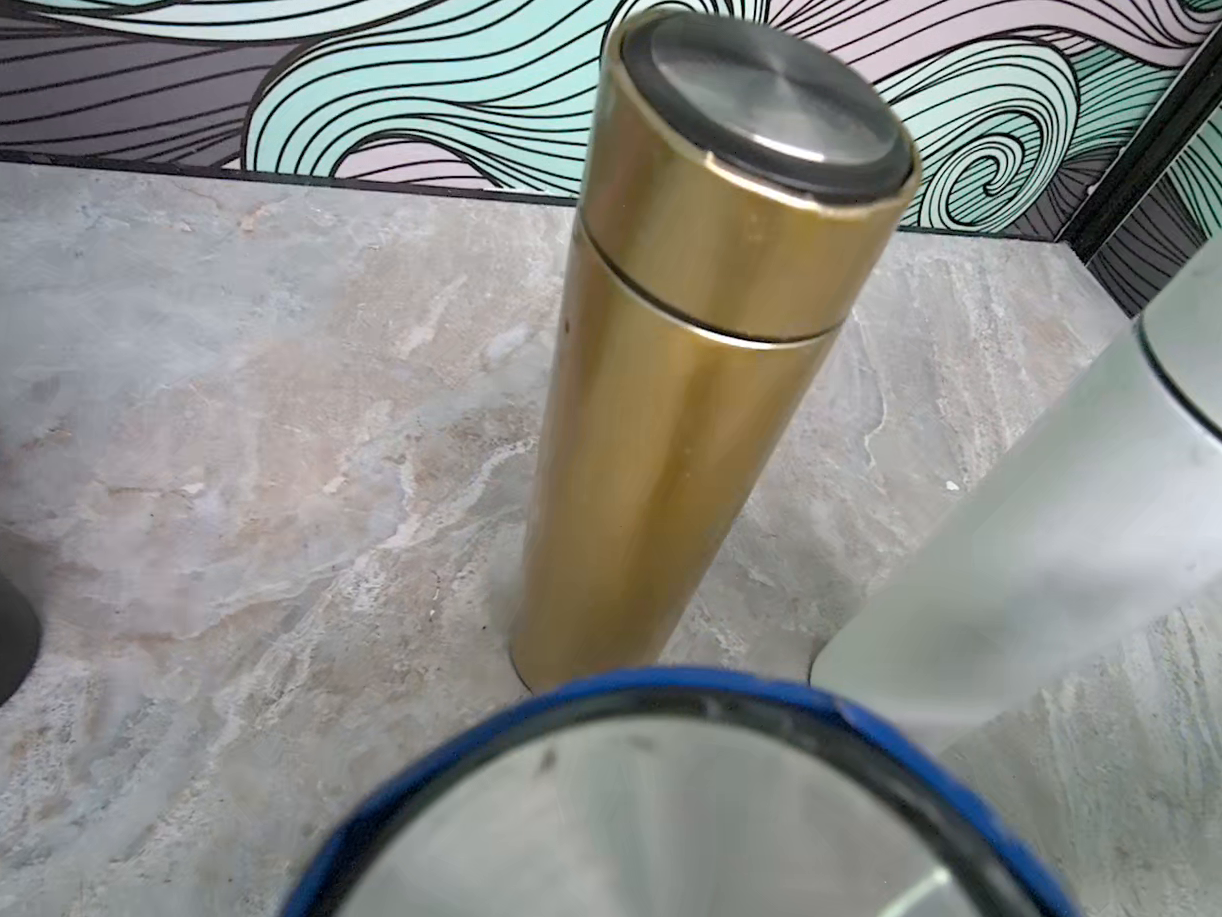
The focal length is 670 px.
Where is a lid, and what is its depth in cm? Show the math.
Position in the image: (747, 91)
Edges: (629, 34), (909, 174)
Apparent size = √((909 − 629)² + (174 − 34)²) = 313 px
True size ≈ 5.7 cm
Depth = focal length × true size / apparent size = 670 × 5.7 / 313 = 12.2 cm
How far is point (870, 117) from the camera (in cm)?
12.9
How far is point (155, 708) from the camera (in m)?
0.244
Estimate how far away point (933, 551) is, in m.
0.241
